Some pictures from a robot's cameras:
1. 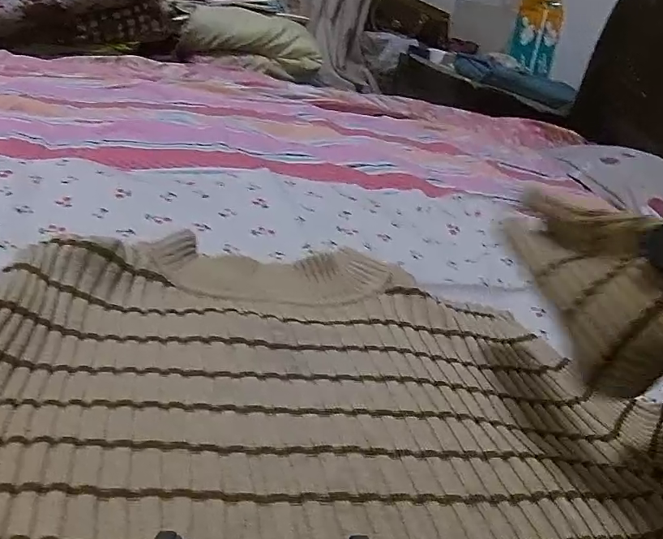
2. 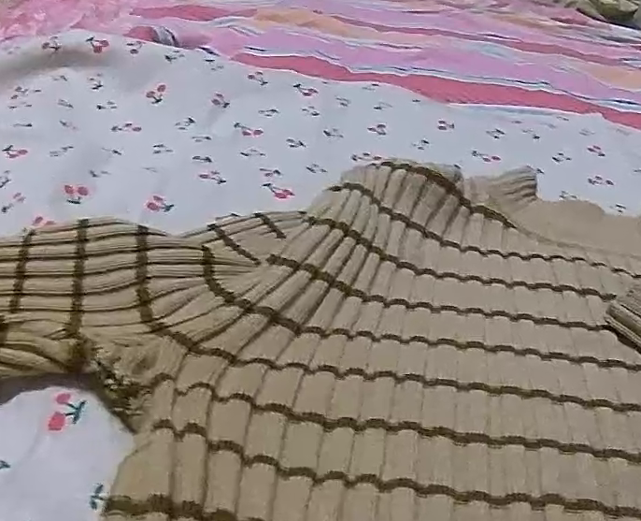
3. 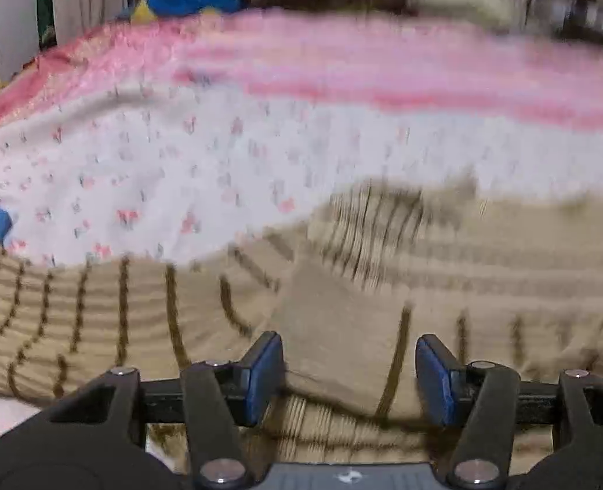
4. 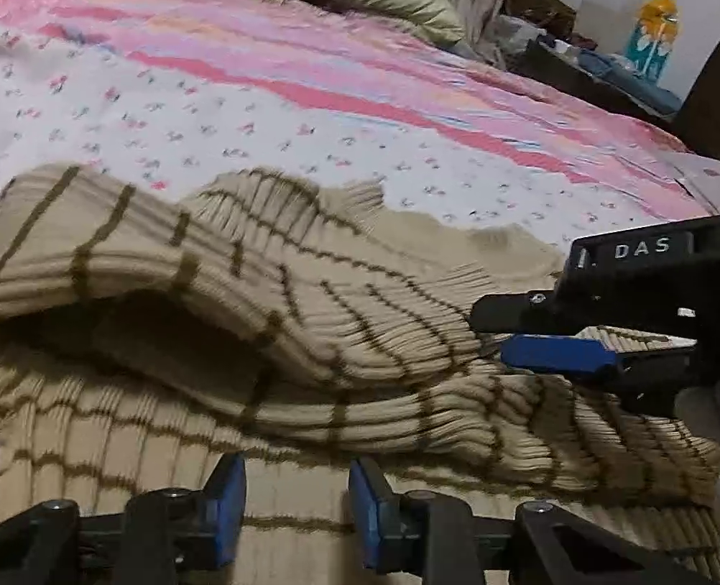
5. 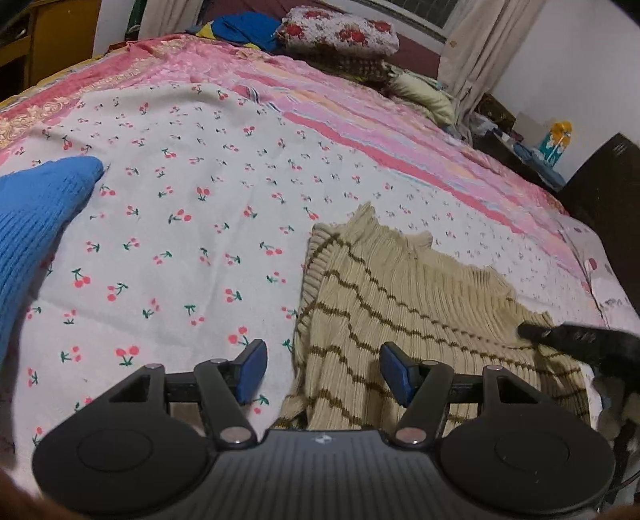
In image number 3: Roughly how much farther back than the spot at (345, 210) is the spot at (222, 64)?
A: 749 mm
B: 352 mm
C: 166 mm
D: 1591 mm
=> B
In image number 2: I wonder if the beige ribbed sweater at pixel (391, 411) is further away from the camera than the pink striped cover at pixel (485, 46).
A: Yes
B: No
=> B
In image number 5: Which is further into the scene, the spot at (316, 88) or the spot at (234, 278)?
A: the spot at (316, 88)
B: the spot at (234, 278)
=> A
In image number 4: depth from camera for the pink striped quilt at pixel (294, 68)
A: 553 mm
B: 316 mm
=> A
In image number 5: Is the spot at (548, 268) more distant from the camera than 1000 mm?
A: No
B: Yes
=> A
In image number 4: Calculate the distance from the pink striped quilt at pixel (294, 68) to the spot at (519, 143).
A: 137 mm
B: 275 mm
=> B
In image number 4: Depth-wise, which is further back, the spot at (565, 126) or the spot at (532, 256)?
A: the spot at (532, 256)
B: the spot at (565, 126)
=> B
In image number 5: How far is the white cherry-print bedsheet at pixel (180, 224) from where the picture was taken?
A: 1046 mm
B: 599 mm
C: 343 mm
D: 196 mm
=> D
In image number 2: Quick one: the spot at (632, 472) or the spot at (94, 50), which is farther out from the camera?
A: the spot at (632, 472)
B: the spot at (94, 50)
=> B
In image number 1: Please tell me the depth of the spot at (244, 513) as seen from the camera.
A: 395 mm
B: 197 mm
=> B
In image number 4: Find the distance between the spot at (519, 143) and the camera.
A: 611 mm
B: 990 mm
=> A
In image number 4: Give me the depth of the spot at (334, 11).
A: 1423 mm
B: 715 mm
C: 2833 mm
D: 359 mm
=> A
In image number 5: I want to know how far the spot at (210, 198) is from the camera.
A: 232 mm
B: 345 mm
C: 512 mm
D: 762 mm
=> A
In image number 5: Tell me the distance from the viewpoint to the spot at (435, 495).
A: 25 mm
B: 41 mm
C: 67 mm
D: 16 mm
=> B
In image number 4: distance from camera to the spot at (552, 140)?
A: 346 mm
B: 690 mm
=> B
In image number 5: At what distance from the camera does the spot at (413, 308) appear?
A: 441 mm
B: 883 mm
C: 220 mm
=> C
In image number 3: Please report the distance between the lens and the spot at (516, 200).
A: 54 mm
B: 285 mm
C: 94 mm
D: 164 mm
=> B
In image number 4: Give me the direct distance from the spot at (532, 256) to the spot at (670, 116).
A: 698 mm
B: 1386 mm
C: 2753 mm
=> B
